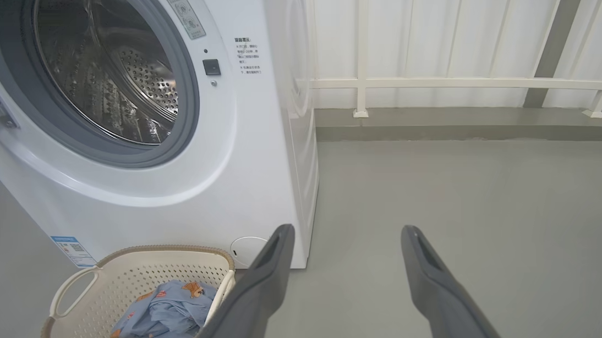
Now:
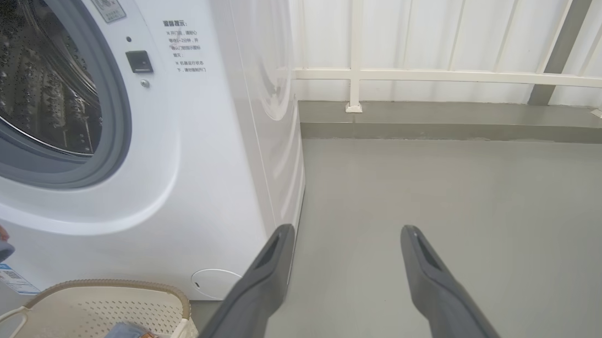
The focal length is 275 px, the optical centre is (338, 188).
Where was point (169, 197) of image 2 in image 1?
[222, 173]
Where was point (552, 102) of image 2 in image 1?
[546, 104]
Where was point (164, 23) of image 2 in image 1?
[235, 39]
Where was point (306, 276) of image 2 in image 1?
[324, 252]
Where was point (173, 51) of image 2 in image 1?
[239, 59]
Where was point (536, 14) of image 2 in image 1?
[525, 25]
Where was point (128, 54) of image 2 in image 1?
[204, 61]
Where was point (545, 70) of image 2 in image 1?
[536, 75]
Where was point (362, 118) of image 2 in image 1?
[368, 122]
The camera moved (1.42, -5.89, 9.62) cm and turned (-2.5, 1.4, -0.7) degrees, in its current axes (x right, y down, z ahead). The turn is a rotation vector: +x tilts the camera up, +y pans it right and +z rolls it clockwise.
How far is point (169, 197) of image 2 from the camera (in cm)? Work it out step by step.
In image 1: (222, 173)
Lens distortion: small
Corrected for the turn = (222, 173) rotated by (2.5, -1.4, 0.7) degrees = (214, 159)
Disparity in x = 214 - 169 = 45 px
Pixels from centre = 214 - 338 = -124 px
Depth = (focal length * move right - pixels from centre * move ahead) / disparity = (275 * 1.42 - (-124) * 9.62) / 45 = (390.5 - (-1192.88)) / 45 = 1583.38 / 45 = 35.2 cm
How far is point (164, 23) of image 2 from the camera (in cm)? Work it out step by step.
In image 1: (235, 39)
Lens distortion: too large to triangulate
Depth by eye ~ 22.8 cm
